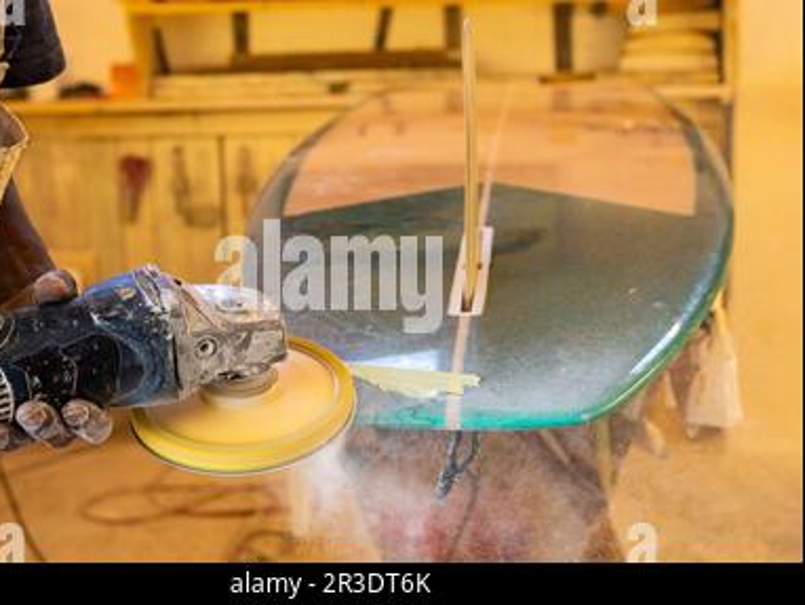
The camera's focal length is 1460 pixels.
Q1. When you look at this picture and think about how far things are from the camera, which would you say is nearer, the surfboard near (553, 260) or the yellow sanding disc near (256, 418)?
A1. the yellow sanding disc

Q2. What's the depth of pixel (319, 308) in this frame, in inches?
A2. 57.3 in

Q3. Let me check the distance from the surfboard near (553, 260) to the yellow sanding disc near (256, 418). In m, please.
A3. 0.564 m

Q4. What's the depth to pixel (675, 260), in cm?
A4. 158.6 cm

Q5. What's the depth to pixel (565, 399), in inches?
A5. 51.5 in

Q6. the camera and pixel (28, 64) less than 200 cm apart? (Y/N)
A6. Y

